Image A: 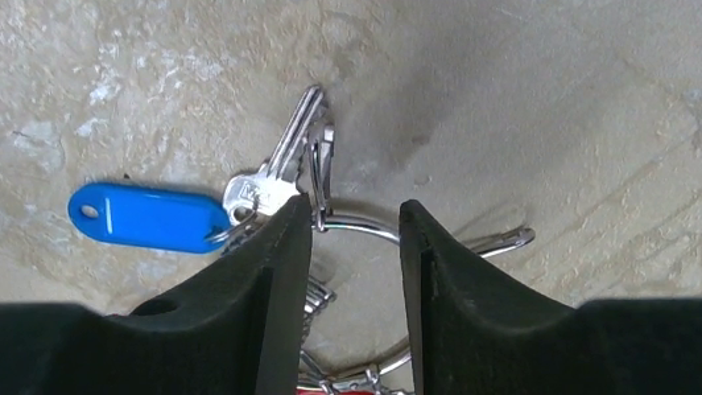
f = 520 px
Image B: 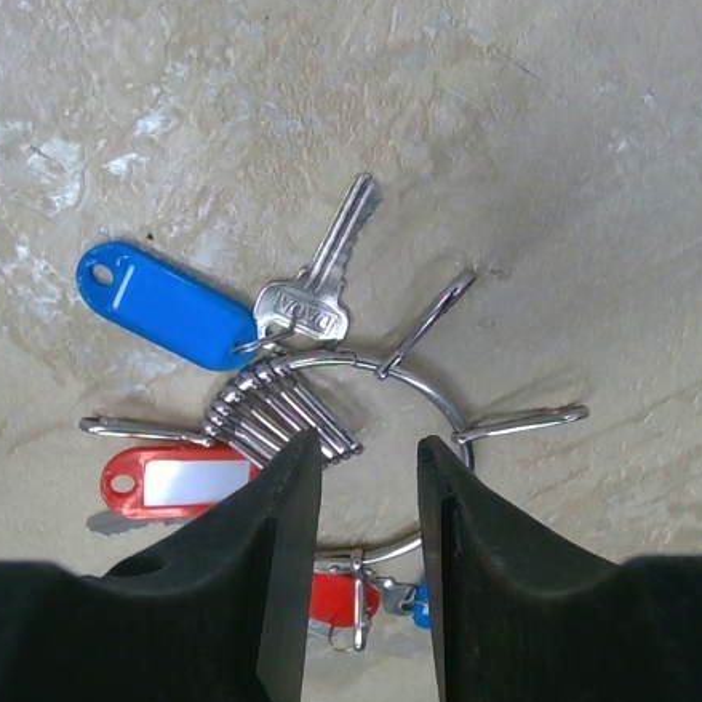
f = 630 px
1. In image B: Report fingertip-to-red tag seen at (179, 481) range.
Approx. 2.5 in
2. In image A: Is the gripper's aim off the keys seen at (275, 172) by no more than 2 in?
Yep
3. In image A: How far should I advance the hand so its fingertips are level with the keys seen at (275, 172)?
Approx. 0.5 in
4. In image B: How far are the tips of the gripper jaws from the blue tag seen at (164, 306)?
Approx. 2.6 in
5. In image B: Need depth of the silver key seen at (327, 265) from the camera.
Approx. 6.3 in
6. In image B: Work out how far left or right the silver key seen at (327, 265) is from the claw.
Left by 0.4 in
